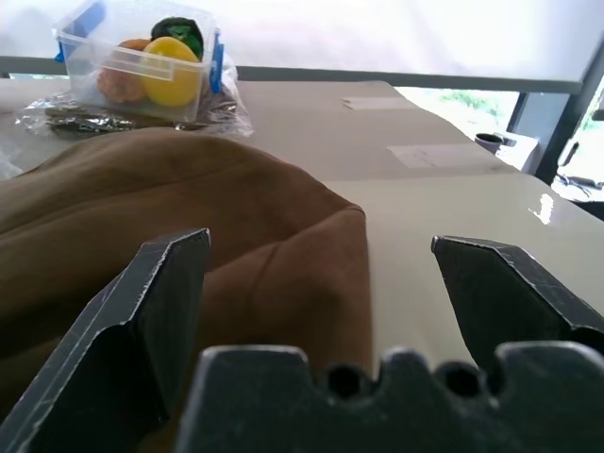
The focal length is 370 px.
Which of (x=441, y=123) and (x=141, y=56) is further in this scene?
(x=441, y=123)

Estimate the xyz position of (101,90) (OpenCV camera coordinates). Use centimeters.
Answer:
(-20.1, -14.2, 37.9)

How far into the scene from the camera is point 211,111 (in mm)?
429

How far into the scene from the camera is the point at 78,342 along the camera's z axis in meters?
0.057

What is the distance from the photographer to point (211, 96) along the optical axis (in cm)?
43.5

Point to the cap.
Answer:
(169,218)

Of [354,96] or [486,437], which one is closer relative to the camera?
[486,437]

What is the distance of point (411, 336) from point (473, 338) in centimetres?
10.2

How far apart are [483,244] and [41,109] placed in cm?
46.8

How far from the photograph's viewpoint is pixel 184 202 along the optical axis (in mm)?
183

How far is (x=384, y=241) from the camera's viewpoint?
0.259m

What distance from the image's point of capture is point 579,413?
0.042 m

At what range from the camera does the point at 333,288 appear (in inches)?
6.06

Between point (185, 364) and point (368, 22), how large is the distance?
103.9 centimetres

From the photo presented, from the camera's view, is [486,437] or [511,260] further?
[511,260]

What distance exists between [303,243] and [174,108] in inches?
11.63

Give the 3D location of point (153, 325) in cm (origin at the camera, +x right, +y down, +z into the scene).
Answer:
(-2.5, 1.7, 6.4)

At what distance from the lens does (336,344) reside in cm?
14.8
